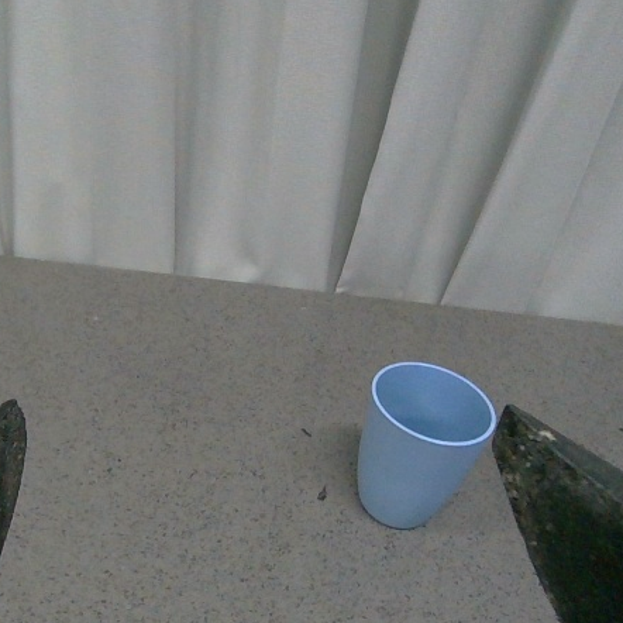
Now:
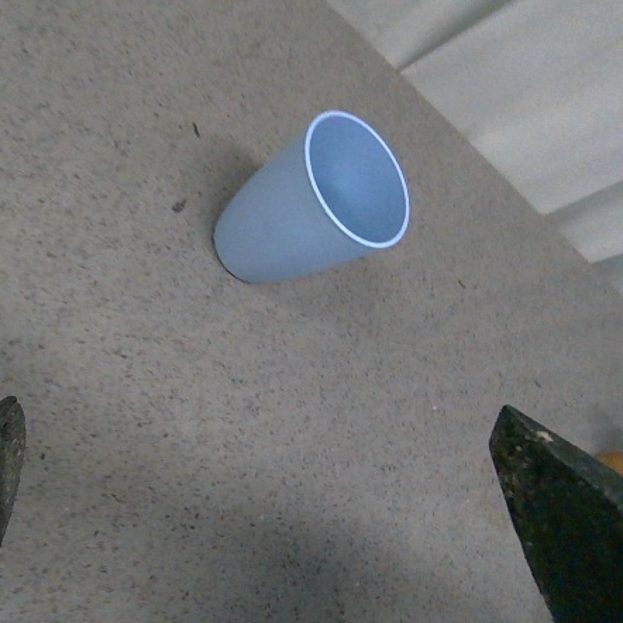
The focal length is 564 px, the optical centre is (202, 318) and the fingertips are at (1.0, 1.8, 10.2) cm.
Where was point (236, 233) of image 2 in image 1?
[372, 492]
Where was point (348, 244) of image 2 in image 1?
[455, 451]
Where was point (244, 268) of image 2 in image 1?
[399, 517]
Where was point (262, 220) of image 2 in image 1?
[381, 471]
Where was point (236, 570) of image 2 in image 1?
out of view
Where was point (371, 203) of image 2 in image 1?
[461, 412]
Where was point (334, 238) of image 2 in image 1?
[441, 453]
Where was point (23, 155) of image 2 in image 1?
[194, 514]
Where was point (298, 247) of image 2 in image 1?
[423, 476]
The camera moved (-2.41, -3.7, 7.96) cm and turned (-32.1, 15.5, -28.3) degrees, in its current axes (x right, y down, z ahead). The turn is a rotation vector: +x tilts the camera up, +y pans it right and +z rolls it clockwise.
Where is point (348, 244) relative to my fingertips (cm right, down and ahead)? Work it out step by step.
Match in image 1: (455, 451)
Lens distortion: small
With the camera's turn undone = (455, 451) rotated by (32.1, -15.5, 28.3) degrees = (279, 201)
Parallax in x = 279 − 348 = -69 px
Pixels from centre = 279 − 202 = 77 px
Depth = (focal length × move right − pixels from centre × move ahead) ÷ parallax = (564 × (-2.41) − 77 × 7.96) ÷ (-69) = (-1359.24 − 612.92) ÷ (-69) = -1972.16 ÷ (-69) = 28.6 cm
Right of the camera = (x − centre x) × depth ÷ focal length = (348 − 202) × 28.6 ÷ 564 = 7.4 cm
Down from the camera = (y − centre y) × depth ÷ focal length = (244 − 318) × 28.6 ÷ 564 = -3.8 cm
Offset = (right, down, depth) − fingertips = (7.4, -3.8, 28.6) − (1.0, 1.8, 10.2) = (6.4, -5.6, 18.4) cm
Is that point where the fingertips would close? no
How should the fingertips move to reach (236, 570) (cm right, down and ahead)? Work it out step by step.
Match in image 1: out of view, so can't triangulate
Estimated depth ≈ 30.8 cm
Right of the camera = (x − centre x) × depth ÷ focal length = (236 − 202) × 30.8 ÷ 564 = 1.9 cm
Down from the camera = (y − centre y) × depth ÷ focal length = (570 − 318) × 30.8 ÷ 564 = 13.8 cm
Offset = (right, down, depth) − fingertips = (1.9, 13.8, 30.8) − (1.0, 1.8, 10.2) = (0.9, 12.0, 20.6) cm
Is that point where the fingertips would close? no
